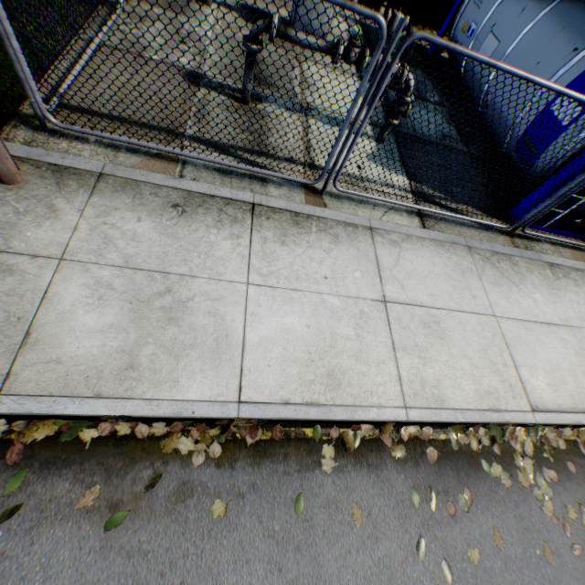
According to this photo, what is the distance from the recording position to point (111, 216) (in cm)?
342

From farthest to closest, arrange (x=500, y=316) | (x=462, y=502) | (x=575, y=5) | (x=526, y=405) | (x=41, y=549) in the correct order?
(x=575, y=5) → (x=500, y=316) → (x=526, y=405) → (x=462, y=502) → (x=41, y=549)

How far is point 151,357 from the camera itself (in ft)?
9.21

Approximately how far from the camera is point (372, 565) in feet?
8.77

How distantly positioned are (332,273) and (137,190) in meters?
2.71

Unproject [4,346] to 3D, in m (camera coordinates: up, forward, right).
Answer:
(-0.47, 2.52, -2.49)

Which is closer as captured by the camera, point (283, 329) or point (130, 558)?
point (130, 558)

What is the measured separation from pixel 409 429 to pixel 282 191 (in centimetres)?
360

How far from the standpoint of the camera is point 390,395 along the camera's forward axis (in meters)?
3.31

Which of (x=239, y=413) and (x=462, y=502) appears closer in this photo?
(x=239, y=413)

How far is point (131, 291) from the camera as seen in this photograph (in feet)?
10.0

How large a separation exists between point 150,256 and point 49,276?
93cm

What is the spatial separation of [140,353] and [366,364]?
95.4 inches

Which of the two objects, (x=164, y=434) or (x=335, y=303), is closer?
(x=164, y=434)

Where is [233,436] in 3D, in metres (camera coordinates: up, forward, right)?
(-1.41, 2.86, -0.58)

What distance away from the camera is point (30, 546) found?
2152 millimetres

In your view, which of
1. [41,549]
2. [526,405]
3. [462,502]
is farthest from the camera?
[526,405]

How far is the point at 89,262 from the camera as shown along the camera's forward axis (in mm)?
3082

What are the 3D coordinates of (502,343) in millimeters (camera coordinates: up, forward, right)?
(-726, 4188, 3003)

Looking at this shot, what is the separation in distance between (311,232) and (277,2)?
8.04 meters

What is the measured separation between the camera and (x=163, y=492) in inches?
98.8

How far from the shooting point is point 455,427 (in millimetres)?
3508

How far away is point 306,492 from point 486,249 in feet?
16.0
